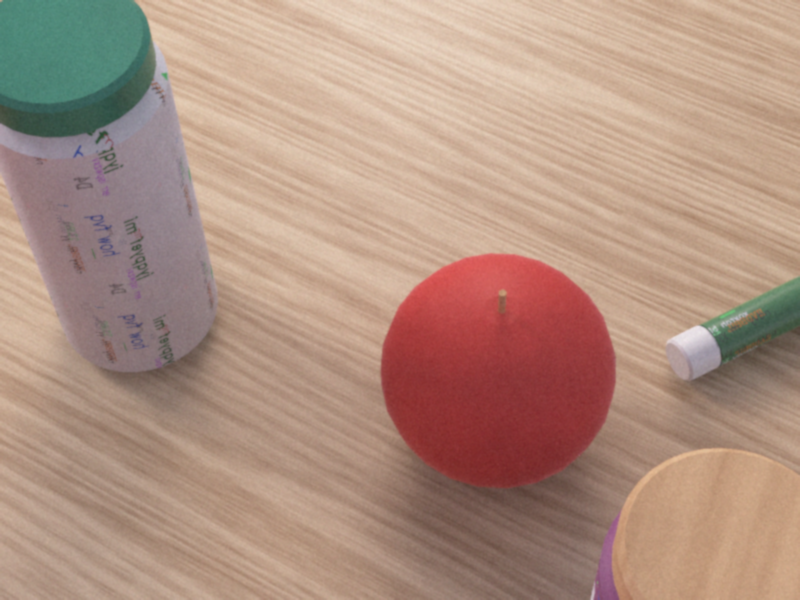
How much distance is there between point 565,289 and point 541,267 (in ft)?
0.041

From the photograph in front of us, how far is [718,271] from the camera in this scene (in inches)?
22.26

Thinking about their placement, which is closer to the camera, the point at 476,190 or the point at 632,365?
the point at 632,365

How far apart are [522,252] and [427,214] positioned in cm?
4.2

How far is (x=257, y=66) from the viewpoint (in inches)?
24.87

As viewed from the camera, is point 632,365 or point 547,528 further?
point 632,365

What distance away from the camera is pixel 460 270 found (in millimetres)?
484

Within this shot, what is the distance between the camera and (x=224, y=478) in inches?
20.45

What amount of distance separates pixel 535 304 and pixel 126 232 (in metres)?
0.135

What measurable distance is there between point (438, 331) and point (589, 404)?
55 millimetres

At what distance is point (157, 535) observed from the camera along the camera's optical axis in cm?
50.8

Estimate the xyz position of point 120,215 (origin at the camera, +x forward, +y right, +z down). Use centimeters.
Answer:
(46.3, -9.0, -2.7)

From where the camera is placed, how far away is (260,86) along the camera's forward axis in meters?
0.625

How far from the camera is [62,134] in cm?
43.0

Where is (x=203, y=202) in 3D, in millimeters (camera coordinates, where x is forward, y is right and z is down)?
(590, -80, -40)

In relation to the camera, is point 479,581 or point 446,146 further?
point 446,146

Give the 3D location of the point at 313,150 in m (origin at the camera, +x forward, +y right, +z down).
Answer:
(0.604, -0.036, -0.063)

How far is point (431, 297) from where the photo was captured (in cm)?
47.9

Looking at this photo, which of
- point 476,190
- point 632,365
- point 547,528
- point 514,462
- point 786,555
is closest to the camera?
point 786,555

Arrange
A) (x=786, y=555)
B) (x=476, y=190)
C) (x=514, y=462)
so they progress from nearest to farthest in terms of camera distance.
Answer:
(x=786, y=555) < (x=514, y=462) < (x=476, y=190)

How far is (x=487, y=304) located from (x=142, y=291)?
0.121 m

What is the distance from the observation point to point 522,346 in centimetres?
46.2

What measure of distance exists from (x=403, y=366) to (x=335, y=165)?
149 millimetres
